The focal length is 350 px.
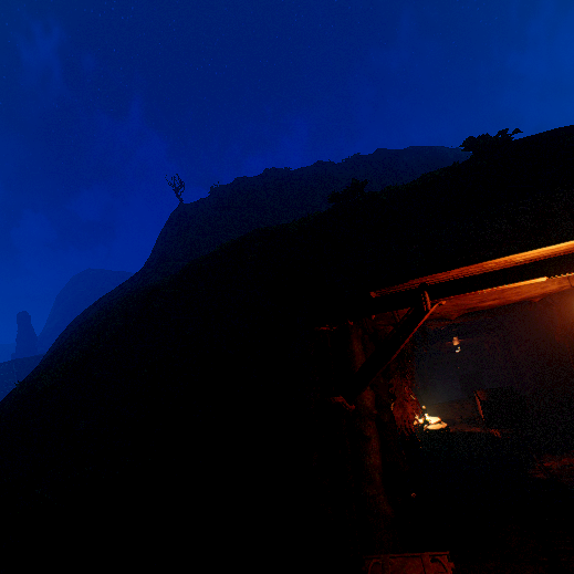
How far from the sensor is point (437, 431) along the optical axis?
9.31 meters

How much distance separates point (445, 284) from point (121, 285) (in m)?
34.1

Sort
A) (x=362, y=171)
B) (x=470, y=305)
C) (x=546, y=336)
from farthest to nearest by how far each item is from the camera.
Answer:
(x=362, y=171), (x=546, y=336), (x=470, y=305)

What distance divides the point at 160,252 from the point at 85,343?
23.2 meters

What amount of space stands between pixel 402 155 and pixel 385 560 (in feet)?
140

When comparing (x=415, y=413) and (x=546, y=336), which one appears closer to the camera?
(x=415, y=413)

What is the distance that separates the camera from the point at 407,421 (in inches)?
316

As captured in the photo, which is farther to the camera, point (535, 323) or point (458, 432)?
point (535, 323)

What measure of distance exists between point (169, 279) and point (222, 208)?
23.9 metres

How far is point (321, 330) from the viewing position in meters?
4.45

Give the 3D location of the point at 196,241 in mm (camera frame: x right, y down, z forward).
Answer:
(-8719, -4276, 33755)

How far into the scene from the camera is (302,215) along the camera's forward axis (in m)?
32.2

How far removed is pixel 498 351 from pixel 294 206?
21.0m

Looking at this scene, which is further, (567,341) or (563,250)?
(567,341)

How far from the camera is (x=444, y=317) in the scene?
6122 millimetres

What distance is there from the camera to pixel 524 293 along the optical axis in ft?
18.6

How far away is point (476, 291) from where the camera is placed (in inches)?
152

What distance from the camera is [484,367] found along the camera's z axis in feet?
89.1

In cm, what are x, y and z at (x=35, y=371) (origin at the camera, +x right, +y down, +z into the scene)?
(-1210, 404, 1622)

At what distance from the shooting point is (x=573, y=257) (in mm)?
3573

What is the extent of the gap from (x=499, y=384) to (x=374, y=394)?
23.3 meters

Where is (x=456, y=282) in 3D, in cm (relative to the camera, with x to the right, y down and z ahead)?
(182, -4, 394)

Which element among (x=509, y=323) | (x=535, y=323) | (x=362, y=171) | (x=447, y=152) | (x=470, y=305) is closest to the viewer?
(x=470, y=305)
